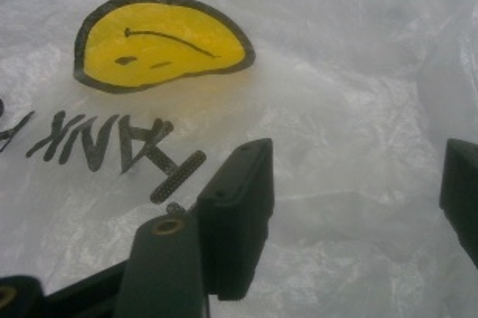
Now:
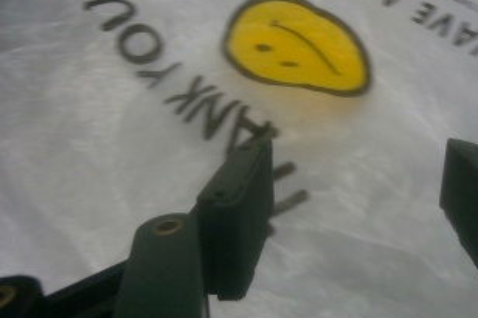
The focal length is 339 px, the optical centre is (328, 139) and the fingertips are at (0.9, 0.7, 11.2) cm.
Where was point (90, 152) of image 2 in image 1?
out of view
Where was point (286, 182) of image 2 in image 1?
[200, 171]
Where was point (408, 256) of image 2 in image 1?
[346, 195]
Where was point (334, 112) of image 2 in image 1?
[225, 89]
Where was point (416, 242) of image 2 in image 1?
[348, 180]
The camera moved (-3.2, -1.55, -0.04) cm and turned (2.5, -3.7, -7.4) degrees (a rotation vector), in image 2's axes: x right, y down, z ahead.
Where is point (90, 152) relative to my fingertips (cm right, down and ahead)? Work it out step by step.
Match in image 1: out of view, so can't triangulate
Depth: about 19.1 cm
Right of the camera: about -13.6 cm
Down from the camera: about 0.8 cm
Offset = (right, down, depth) - fingertips = (-13.6, 0.8, 19.1) - (0.9, 0.7, 11.2) = (-14.5, 0.1, 7.9) cm
Between the fingers? no
